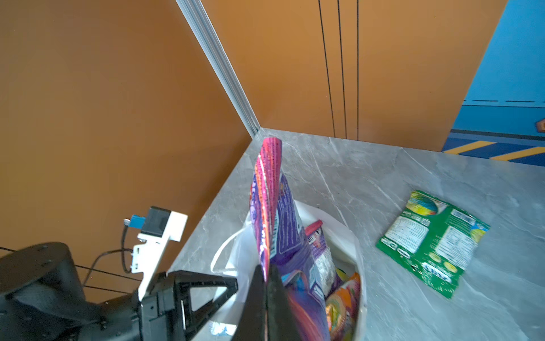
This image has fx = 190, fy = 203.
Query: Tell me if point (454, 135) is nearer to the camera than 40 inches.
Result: Yes
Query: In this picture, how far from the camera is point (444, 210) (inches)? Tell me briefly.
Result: Around 15.7 inches.
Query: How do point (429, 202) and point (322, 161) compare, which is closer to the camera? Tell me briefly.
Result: Point (429, 202), it seems.
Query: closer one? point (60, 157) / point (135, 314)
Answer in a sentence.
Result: Point (135, 314) is in front.
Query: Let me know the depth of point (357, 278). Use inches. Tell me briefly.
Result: Depth: 12.0 inches.
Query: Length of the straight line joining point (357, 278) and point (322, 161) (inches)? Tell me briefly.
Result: approx 14.4 inches
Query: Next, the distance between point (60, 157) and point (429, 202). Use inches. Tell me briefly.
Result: Just about 30.9 inches.
